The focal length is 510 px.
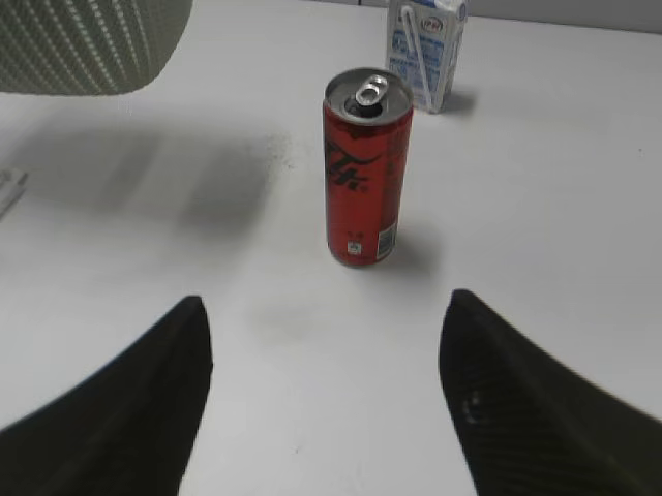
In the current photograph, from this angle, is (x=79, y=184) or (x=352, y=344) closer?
(x=352, y=344)

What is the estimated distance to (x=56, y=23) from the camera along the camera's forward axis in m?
0.271

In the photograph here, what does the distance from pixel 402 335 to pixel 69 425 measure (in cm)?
30.5

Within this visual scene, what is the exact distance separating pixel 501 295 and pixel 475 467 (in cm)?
29.1

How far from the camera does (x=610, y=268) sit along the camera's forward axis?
1.284ft

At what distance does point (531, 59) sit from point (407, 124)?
0.347 m

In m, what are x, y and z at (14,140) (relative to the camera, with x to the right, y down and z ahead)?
(-0.311, -0.088, 0.501)

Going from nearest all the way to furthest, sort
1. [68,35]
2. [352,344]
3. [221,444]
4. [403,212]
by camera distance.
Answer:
[68,35] < [221,444] < [352,344] < [403,212]

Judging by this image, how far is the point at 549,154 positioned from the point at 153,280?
365mm

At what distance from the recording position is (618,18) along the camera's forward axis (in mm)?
600

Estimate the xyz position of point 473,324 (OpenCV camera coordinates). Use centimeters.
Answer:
(2.8, 1.9, 10.1)

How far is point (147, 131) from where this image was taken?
504mm

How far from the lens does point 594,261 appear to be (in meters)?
0.395

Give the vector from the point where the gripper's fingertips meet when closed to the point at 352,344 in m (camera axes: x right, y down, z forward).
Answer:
(0.014, 0.055, 0.234)

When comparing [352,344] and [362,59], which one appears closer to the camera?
[352,344]

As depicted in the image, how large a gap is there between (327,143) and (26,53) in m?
0.175

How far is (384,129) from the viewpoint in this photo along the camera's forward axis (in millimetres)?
289

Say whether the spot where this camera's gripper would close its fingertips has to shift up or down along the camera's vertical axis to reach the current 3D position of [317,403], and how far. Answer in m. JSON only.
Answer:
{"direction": "down", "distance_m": 0.087}

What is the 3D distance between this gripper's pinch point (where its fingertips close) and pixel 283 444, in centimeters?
22.2

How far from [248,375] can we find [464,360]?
0.858ft

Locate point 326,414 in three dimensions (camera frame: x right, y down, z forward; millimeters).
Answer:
(-4, 118, 325)

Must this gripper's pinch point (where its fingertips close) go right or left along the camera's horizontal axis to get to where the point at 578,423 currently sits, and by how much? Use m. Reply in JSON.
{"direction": "right", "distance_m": 0.034}

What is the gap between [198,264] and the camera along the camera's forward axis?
1.317 ft

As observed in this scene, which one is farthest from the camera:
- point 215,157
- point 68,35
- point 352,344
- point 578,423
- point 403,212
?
point 215,157

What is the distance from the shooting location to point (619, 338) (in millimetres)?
354

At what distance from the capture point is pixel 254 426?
0.321 meters

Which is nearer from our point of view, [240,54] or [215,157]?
[215,157]
